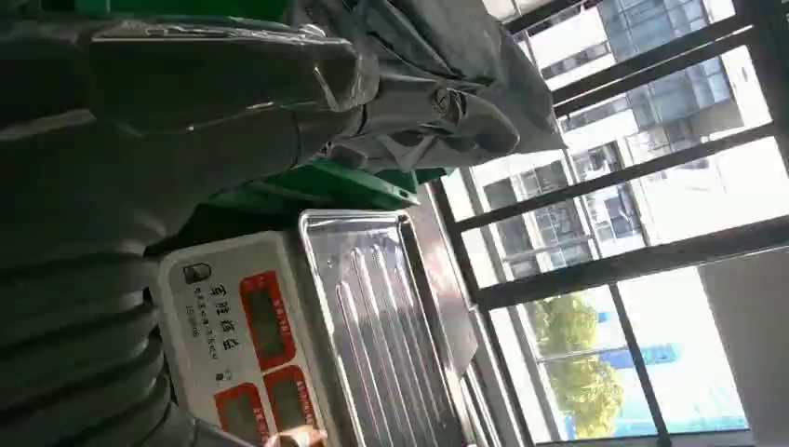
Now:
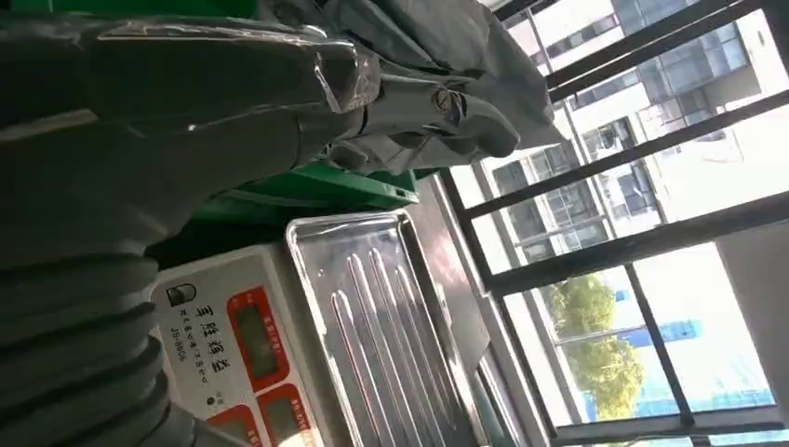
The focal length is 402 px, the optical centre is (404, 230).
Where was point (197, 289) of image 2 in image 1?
[212, 268]
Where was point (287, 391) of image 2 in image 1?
[292, 372]
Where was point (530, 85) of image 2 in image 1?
[536, 94]
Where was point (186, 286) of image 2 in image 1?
[202, 265]
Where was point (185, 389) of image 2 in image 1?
[196, 364]
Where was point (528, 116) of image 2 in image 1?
[531, 122]
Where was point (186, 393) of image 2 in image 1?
[197, 368]
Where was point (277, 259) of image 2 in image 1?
[289, 246]
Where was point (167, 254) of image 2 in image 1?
[181, 236]
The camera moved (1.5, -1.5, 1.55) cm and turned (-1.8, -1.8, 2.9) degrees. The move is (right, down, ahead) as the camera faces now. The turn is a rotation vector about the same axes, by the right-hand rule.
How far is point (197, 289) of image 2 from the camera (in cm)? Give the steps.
In image 1: (212, 268)
Lens distortion: small
Without the rotation = (212, 268) rotated by (1.8, 1.8, -2.9) degrees = (230, 264)
Shift in x = 230 − 197 = 33 px
Pixels from centre = 230 − 404 = -174 px
Depth = (focal length × move right − pixels from centre × move ahead) / shift = (402 × 1.5 − (-174) × 1.55) / 33 = (603 − (-269.7)) / 33 = 872.7 / 33 = 26.4 cm
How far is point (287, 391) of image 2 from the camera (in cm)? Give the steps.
In image 1: (292, 372)
Lens distortion: small
Without the rotation = (292, 372) rotated by (1.8, 1.8, -2.9) degrees = (313, 362)
Shift in y = 362 − 391 = -29 px
Pixels from centre = 362 − 230 = 132 px
Depth = (focal length × move down − pixels from centre × move ahead) / shift = (402 × (-1.5) − 132 × 1.55) / (-29) = (-603 − 204.6) / (-29) = -807.6 / (-29) = 27.8 cm
